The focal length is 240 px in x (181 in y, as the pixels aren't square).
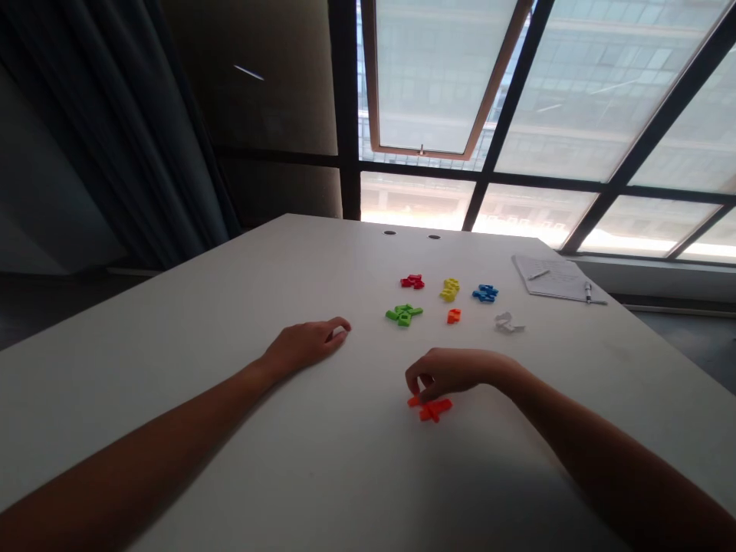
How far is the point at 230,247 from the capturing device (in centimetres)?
77.4

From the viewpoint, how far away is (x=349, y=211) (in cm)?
168.2

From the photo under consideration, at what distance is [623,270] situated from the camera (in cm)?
129.7

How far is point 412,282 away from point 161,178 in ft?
5.330

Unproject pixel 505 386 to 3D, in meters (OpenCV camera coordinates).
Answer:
(0.159, 0.170, 0.255)

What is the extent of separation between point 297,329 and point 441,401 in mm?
278

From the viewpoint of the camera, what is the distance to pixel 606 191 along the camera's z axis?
131.6cm

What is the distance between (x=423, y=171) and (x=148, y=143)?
1.383 m

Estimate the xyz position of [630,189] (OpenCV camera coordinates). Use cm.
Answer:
(160.7, -71.2, 121.7)

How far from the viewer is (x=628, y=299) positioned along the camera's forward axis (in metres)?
1.481

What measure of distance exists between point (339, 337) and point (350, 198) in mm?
1429

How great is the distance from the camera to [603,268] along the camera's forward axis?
1316mm

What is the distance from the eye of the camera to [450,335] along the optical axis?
1.559 feet

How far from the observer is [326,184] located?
5.254 feet

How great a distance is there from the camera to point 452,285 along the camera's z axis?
631 mm

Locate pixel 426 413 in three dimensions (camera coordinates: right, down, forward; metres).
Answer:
(0.084, 0.260, 0.333)

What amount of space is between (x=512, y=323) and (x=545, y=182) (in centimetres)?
150.6
